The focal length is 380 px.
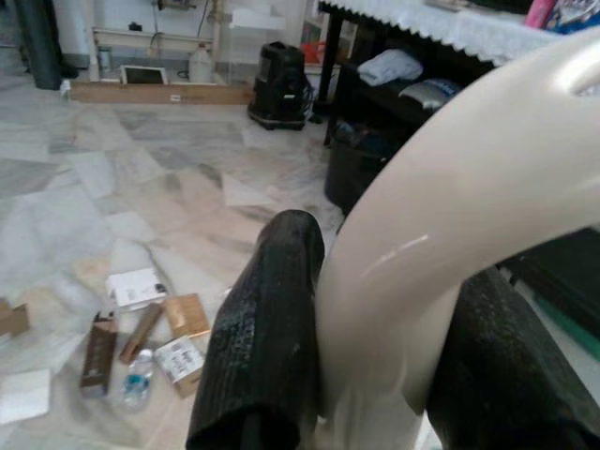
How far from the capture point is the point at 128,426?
0.746 metres

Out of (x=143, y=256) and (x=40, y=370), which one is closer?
(x=40, y=370)

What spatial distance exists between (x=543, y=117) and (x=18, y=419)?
0.971m

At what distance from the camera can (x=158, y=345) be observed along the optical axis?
2.923 ft

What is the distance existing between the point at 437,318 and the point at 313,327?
2.2cm

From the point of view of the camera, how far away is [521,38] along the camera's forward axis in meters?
1.069

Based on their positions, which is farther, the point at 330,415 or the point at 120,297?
the point at 120,297

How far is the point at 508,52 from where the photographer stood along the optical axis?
3.648ft

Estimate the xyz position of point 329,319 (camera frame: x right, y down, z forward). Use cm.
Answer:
(0.5, 1.7, 6.3)

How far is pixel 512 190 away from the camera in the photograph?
0.197ft

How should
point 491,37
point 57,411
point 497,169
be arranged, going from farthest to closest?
point 491,37
point 57,411
point 497,169

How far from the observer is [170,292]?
102.7 cm

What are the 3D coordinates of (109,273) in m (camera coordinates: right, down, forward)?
(-0.533, 0.154, 1.046)

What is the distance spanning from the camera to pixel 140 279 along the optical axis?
1.003 m

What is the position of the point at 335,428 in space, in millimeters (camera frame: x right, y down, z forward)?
(7, 40, 70)

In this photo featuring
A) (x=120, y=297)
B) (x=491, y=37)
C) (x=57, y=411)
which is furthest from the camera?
(x=491, y=37)

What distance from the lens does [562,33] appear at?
3.449 feet

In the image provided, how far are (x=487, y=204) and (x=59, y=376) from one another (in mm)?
981

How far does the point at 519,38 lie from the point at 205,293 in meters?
1.156

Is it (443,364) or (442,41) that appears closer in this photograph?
(443,364)

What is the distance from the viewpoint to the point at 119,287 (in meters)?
0.968

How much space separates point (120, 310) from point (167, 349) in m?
0.179

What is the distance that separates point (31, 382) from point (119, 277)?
0.980 ft
